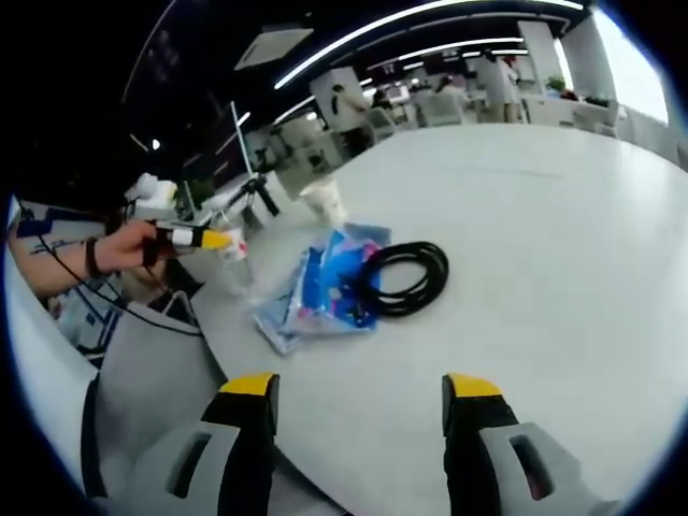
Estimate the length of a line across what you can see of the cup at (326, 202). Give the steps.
Physical size ≈ 5.9 cm
Opposite edges: (315, 212), (339, 193)
Size in the image = √((339 - 315)² + (212 - 193)²) = 31 px
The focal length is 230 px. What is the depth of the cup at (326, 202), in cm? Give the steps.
Depth = focal length × physical size / size in the image = 230 × 5.9 / 31 = 43.8 cm
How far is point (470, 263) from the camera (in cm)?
23.7
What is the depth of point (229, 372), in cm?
25.0
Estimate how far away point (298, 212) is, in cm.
60.0
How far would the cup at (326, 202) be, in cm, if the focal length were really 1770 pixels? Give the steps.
Depth = focal length × physical size / size in the image = 1770 × 5.9 / 31 = 336.9 cm
